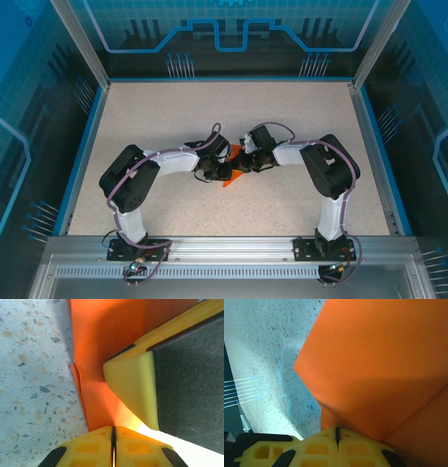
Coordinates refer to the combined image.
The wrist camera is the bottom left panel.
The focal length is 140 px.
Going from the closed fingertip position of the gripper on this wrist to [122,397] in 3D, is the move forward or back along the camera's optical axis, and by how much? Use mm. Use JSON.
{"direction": "back", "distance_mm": 24}

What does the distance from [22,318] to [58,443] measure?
0.070 m

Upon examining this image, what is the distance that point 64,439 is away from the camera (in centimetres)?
8.4

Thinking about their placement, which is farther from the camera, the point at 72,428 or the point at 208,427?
the point at 72,428

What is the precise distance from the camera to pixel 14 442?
0.072 meters

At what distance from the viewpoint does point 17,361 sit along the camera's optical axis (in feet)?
0.209

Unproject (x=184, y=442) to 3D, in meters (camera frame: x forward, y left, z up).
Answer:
(0.138, -0.074, -0.061)

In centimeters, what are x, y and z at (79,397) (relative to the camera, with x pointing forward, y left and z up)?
(8.0, 1.9, -0.8)

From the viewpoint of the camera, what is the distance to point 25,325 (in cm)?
6.2

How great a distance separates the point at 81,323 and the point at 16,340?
3.1 cm

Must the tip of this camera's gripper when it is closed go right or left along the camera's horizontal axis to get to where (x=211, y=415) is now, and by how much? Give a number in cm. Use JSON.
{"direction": "right", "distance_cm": 3.1}

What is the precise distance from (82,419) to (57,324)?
56 mm

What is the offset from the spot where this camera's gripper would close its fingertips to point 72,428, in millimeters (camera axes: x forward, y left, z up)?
(-9, 25, 6)

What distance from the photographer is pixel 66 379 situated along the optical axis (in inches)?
2.96

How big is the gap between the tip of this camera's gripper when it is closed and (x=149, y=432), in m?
0.037

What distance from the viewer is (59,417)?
0.259 ft

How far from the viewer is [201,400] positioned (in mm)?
43

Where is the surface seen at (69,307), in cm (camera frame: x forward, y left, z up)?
(6.7, 2.1, 3.7)

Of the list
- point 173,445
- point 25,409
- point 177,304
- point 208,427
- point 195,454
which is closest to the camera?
point 208,427

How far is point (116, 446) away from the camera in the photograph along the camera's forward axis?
6.4 cm

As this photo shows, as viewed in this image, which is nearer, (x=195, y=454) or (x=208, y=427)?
(x=208, y=427)

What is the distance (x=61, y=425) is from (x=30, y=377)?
0.033m

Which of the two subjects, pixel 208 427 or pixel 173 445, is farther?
pixel 173 445

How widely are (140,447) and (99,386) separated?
4.0cm

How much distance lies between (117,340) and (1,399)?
6.7cm

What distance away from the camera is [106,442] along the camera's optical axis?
0.067 m

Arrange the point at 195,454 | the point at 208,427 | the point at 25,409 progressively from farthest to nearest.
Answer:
the point at 195,454 > the point at 25,409 > the point at 208,427
